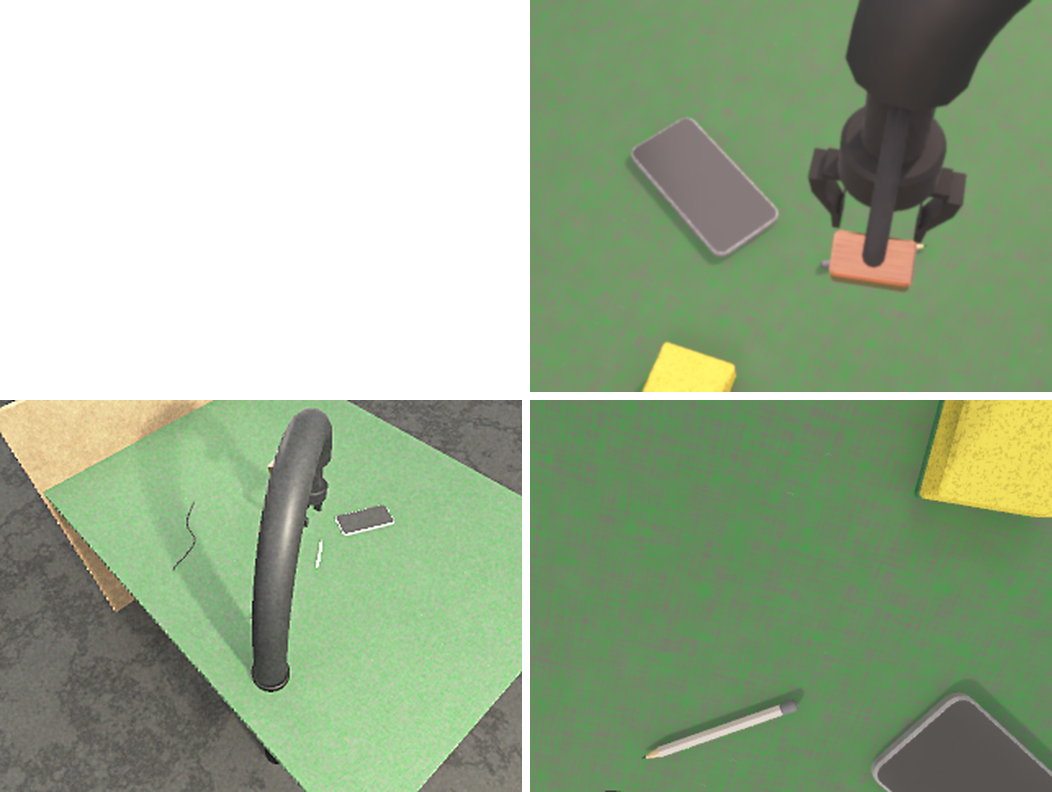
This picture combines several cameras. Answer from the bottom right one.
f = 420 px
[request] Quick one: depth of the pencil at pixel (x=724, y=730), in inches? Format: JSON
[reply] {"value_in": 9.8}
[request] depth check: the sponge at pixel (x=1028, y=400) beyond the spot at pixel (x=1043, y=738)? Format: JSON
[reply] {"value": false}
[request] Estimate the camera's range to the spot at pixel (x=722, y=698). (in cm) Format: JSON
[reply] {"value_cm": 25.1}
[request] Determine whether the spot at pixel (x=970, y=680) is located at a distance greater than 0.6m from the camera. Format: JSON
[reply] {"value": false}
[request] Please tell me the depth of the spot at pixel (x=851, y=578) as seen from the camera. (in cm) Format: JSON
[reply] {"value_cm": 24.6}
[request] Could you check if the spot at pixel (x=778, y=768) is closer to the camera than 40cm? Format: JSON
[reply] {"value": true}
